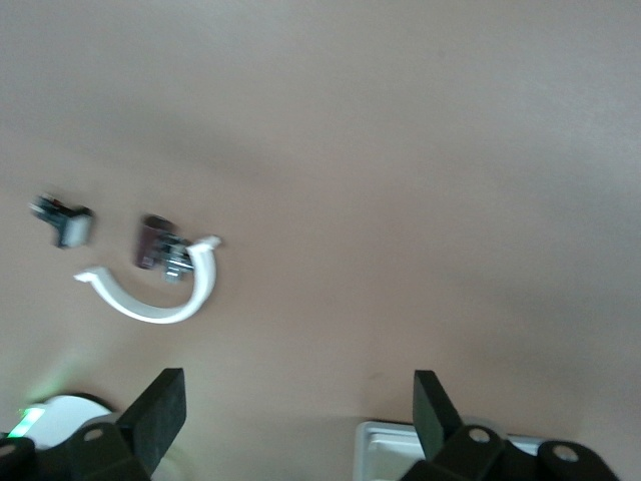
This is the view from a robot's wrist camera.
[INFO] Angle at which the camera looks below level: 65°
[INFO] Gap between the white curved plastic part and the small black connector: 31 millimeters
